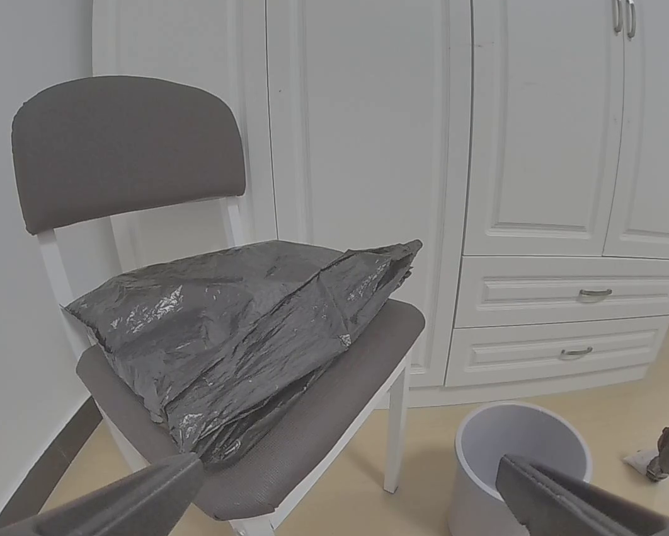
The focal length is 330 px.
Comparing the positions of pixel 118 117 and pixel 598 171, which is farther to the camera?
pixel 598 171

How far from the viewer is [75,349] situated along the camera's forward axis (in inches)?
15.12

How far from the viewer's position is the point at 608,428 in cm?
66.3

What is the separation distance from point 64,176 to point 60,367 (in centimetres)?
72.5

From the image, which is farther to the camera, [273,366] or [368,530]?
[368,530]

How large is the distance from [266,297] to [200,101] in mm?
391

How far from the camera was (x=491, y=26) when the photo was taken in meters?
0.53

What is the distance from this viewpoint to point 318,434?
0.25 metres

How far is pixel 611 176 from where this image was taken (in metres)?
0.62

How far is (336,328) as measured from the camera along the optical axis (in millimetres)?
318

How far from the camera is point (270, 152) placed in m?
0.63

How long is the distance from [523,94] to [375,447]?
87.1 centimetres

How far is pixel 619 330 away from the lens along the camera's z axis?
0.75m

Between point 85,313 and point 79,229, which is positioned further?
point 79,229

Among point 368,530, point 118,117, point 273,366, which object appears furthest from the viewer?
point 368,530

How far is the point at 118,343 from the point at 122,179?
0.795 feet

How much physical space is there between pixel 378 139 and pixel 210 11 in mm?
429

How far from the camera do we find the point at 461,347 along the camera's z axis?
2.530 ft

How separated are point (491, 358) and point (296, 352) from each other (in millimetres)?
697

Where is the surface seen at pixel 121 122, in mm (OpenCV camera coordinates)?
(-299, -209, 396)

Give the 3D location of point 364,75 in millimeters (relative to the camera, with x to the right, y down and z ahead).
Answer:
(54, -370, 578)

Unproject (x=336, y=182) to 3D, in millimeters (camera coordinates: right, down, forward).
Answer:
(2, -171, 648)

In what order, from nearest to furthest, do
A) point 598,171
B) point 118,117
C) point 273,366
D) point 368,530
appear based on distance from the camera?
point 273,366, point 118,117, point 368,530, point 598,171
